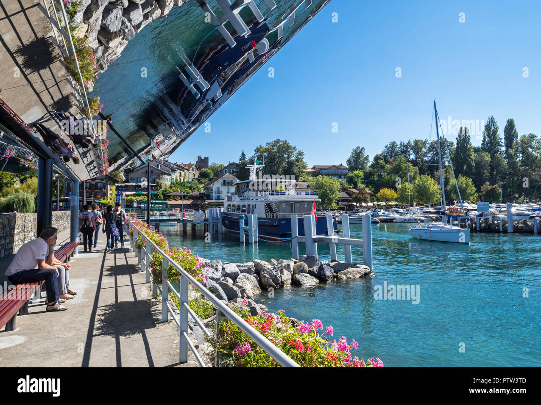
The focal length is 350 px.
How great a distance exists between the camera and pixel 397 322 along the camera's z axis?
10.3m

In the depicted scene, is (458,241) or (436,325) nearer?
(436,325)

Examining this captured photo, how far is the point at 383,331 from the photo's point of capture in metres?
9.59

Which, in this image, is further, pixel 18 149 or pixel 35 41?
pixel 18 149

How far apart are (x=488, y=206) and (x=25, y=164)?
5747 centimetres

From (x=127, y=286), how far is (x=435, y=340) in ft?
24.7

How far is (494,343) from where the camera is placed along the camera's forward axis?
350 inches

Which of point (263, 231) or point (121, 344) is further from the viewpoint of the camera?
point (263, 231)

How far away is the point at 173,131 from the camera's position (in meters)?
14.6

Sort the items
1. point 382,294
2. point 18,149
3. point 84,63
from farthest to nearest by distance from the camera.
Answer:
point 382,294
point 18,149
point 84,63

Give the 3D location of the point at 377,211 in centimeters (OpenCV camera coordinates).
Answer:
(2128, 178, 6980)

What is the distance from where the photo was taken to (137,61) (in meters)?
7.23

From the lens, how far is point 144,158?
18635 mm

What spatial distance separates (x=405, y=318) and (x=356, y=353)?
335cm

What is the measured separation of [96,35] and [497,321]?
12308mm

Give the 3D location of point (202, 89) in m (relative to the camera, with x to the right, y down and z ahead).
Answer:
(-2.01, -3.38, 10.53)

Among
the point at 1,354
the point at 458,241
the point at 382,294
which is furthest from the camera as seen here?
the point at 458,241

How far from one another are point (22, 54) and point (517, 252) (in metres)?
29.8

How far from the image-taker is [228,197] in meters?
43.4

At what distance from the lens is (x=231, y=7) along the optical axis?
6554 millimetres

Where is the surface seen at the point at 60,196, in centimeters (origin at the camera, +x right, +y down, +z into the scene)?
(-2100, -54, 3545)

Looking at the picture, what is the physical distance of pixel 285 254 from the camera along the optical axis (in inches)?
985

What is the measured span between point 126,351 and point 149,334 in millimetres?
574
